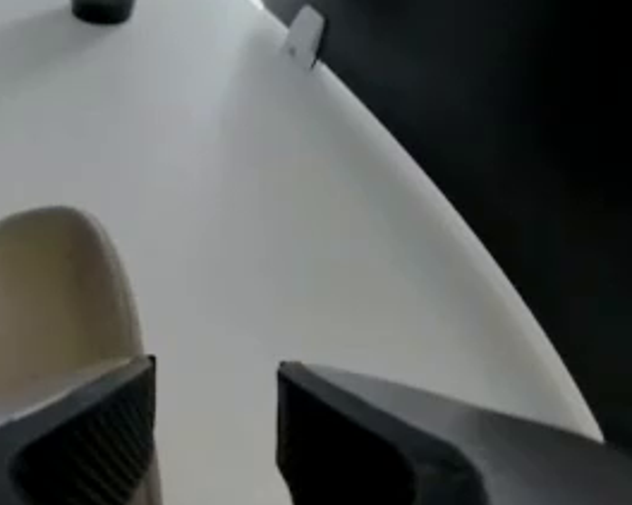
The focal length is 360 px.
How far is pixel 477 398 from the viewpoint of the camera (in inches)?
10.00

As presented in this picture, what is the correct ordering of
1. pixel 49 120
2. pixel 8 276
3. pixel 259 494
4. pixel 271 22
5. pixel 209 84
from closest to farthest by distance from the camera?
pixel 8 276, pixel 259 494, pixel 49 120, pixel 209 84, pixel 271 22

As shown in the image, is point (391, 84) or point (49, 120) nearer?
point (49, 120)

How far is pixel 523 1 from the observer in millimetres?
195

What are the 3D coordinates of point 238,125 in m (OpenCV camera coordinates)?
(-0.059, -0.100, 0.268)

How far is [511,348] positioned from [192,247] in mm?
259

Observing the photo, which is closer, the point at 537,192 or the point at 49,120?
the point at 49,120

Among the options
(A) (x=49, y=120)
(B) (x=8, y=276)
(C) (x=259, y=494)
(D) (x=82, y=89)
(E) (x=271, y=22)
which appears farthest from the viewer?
(E) (x=271, y=22)

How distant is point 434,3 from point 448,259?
0.658ft

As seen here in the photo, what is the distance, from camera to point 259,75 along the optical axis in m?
0.31

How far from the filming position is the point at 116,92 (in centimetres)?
22.8

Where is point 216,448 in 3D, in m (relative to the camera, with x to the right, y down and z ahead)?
(-0.043, 0.097, 0.166)

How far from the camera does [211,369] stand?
0.18 meters

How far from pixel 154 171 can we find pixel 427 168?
0.22 m

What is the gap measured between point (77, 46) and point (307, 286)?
10.89 inches

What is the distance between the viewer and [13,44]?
7.83 inches

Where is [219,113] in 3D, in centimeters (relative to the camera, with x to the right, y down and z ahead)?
(-7.5, -11.1, 26.6)

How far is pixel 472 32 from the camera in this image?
0.23 m

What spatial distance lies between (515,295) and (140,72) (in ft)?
1.25

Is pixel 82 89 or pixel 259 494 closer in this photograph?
pixel 259 494

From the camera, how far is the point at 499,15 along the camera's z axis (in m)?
0.21

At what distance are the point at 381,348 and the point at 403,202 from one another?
13.2cm

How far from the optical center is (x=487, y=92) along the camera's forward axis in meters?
0.24
